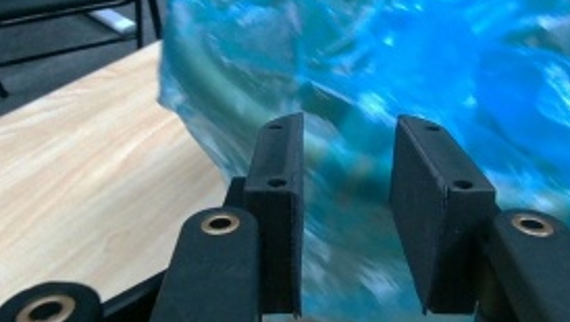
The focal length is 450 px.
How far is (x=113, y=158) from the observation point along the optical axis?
0.391 metres

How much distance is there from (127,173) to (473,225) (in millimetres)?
346

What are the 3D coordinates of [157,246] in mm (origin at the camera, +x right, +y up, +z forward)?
(-91, -61, 331)

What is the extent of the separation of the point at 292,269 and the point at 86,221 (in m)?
0.304

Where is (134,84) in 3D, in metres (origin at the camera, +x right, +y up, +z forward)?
(-0.155, 0.080, 0.470)

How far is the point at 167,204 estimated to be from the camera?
1.173 feet

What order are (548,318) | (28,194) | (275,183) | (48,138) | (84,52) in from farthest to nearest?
1. (84,52)
2. (48,138)
3. (28,194)
4. (275,183)
5. (548,318)

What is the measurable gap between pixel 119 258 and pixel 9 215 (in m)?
0.096

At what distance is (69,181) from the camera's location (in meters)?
0.372

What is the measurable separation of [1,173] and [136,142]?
0.106 meters

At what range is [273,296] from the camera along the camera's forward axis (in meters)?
0.082

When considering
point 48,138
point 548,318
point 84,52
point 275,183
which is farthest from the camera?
point 84,52

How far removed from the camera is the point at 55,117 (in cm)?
42.8

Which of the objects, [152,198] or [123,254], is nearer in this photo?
[123,254]

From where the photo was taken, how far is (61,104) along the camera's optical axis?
1.449 ft

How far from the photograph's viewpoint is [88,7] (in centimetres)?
101.0

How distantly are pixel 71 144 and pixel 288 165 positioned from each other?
370mm

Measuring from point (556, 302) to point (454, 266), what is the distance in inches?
0.97

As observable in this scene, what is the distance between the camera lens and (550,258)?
0.060 metres

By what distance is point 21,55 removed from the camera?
1.516 meters

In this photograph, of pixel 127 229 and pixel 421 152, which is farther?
pixel 127 229

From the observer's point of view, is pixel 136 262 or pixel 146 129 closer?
pixel 136 262

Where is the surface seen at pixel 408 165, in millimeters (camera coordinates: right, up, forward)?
(25, -1, 91)
